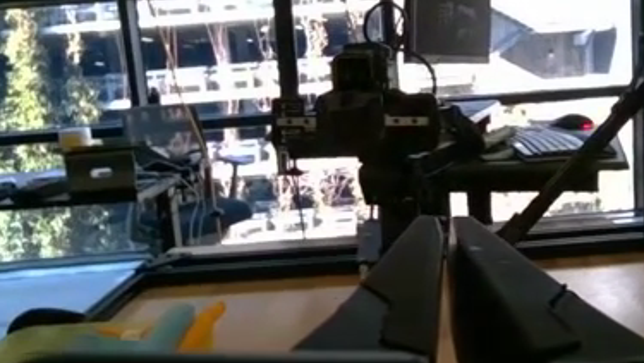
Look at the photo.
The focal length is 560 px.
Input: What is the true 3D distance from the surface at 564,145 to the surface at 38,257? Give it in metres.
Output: 3.355 metres
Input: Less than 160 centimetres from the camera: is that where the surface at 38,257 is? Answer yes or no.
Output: no
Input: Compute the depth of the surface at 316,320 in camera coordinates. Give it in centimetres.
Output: 63.6 centimetres
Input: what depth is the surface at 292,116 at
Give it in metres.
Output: 0.644 metres
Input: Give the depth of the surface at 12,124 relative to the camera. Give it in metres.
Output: 3.577 metres
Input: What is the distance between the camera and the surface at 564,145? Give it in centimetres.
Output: 107.1 centimetres
